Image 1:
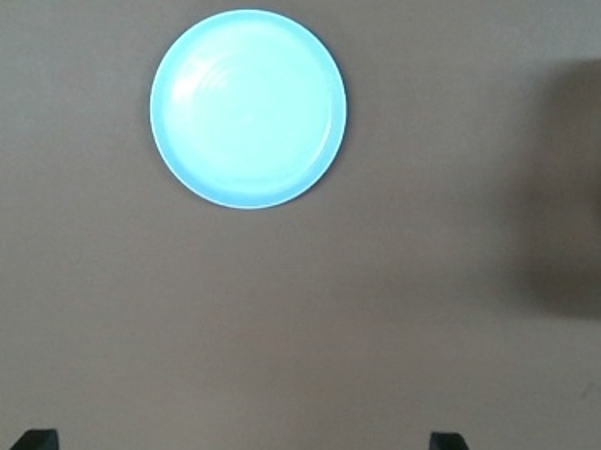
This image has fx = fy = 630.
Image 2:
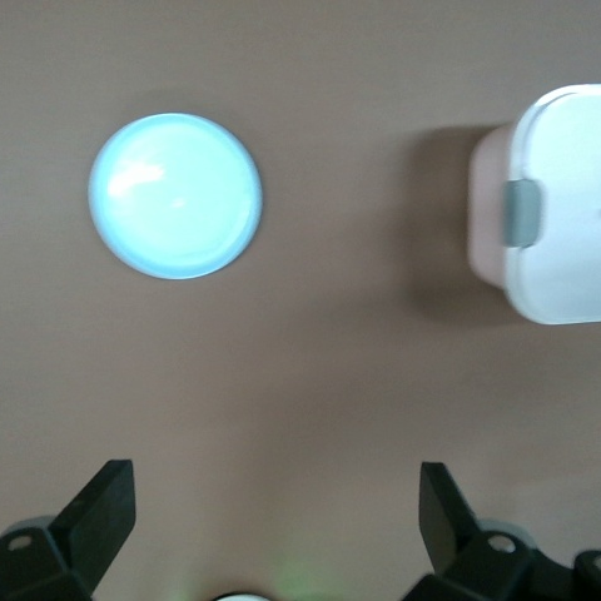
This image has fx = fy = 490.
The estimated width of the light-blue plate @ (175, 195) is 19.6 cm.
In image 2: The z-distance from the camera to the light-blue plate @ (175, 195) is 56.5 cm.
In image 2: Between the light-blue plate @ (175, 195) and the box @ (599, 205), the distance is 45.6 cm.
